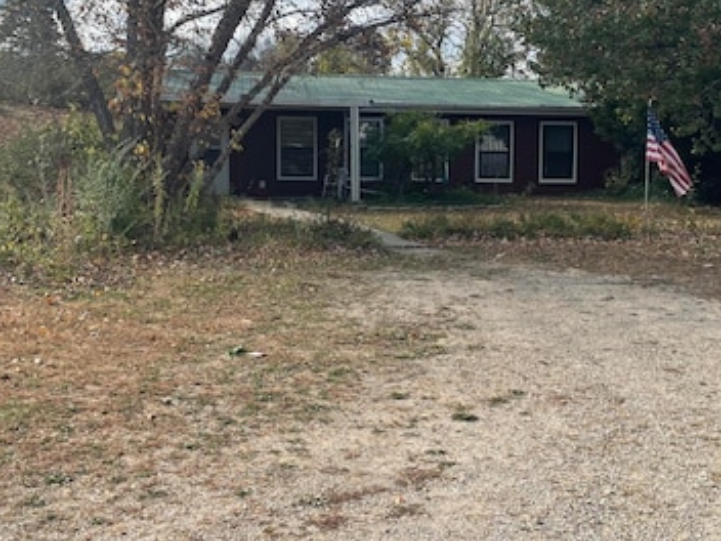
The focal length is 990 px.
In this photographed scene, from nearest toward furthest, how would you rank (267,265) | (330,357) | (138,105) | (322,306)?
(330,357) → (322,306) → (267,265) → (138,105)

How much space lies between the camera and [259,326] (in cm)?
736

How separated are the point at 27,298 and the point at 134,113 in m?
5.41

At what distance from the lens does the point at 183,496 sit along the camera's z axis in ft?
13.1

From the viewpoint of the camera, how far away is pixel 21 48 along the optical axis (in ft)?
44.0

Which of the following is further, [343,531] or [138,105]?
[138,105]

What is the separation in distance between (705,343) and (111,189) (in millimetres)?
7103

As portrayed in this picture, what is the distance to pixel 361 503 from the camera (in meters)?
3.96

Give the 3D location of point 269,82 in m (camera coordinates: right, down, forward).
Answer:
(-1.22, -2.51, 13.16)

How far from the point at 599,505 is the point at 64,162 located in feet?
38.9

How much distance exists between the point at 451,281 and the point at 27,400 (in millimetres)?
5391

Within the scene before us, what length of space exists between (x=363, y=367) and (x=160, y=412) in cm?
150

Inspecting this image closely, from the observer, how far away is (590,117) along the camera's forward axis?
21.4 metres

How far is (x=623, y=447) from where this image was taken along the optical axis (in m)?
4.66

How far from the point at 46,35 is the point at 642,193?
524 inches

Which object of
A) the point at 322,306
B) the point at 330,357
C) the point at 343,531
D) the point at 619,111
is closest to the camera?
the point at 343,531

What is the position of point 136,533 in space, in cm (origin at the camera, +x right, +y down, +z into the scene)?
(-80, 94, 364)

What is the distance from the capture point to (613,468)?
4365 mm

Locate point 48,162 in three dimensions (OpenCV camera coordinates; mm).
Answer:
(-4277, -1483, 13679)

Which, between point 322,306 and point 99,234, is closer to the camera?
point 322,306

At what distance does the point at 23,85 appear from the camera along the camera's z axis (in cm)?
1510

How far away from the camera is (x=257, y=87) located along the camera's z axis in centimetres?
1299

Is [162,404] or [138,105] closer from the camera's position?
[162,404]
